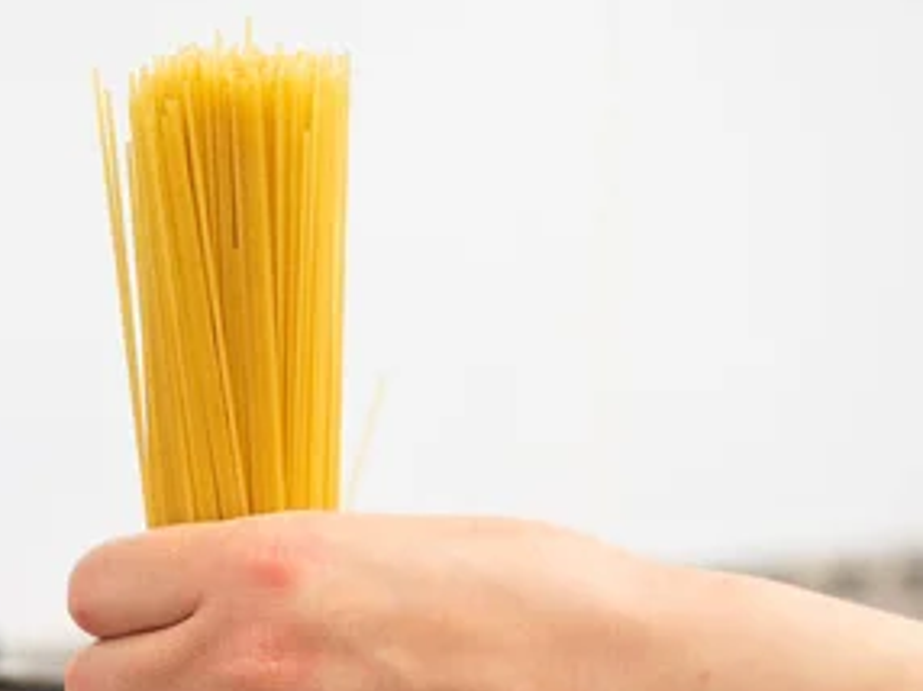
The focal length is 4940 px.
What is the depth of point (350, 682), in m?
1.197
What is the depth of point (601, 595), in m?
1.209
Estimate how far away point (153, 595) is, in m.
1.218
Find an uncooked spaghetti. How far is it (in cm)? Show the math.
Pixel: (233, 276)
Edges: (227, 50), (233, 515)
Apparent size = √((233 − 227)² + (515 − 50)²) = 465 px
True size ≈ 11.6 cm
Depth = focal length × true size ÷ apparent size = 4940 × 11.6 ÷ 465 = 123.2 cm
